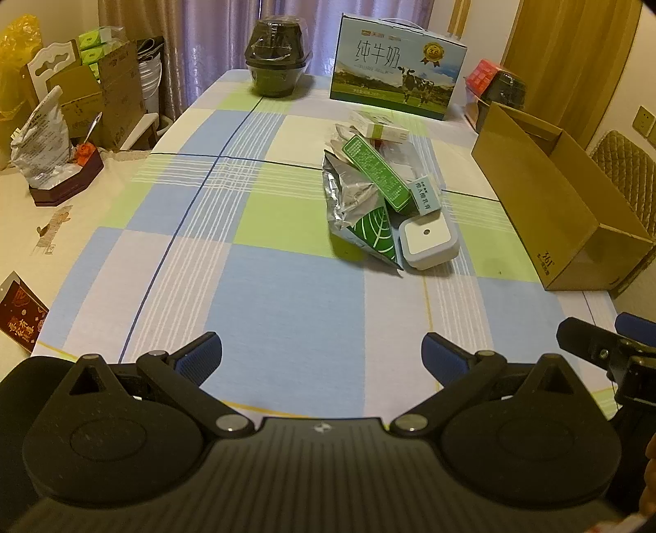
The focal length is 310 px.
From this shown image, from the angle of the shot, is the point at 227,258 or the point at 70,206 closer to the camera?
the point at 227,258

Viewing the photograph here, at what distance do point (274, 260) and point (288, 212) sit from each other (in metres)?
0.079

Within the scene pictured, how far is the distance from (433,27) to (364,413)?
1533 mm

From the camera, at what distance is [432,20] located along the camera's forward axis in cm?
104.5

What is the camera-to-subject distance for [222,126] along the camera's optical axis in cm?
49.2

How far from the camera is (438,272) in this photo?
341 mm

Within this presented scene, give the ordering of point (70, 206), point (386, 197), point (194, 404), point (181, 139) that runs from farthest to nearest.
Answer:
point (70, 206)
point (181, 139)
point (386, 197)
point (194, 404)

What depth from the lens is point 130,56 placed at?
87.9 centimetres

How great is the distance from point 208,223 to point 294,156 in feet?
0.606

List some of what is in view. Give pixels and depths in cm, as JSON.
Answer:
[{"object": "white-green box", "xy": [379, 125], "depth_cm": 42.8}, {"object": "milk carton case", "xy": [396, 68], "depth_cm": 54.5}, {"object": "open cardboard box", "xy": [558, 197], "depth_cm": 31.4}, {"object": "long green carton", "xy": [377, 174], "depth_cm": 36.3}, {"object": "foil sack", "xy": [354, 198], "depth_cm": 34.6}, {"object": "white square case", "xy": [429, 242], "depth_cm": 31.7}]

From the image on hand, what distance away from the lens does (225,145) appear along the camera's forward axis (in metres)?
0.456

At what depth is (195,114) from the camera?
518 millimetres

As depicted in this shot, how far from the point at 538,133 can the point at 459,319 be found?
0.483 meters

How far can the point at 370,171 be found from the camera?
0.366 metres

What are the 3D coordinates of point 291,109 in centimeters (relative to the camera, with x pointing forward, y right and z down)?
(56.3, -6.3, -30.8)

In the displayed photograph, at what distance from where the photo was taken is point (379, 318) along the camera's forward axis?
0.293 metres

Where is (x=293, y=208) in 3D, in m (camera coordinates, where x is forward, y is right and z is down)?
(0.380, -0.037, -0.067)
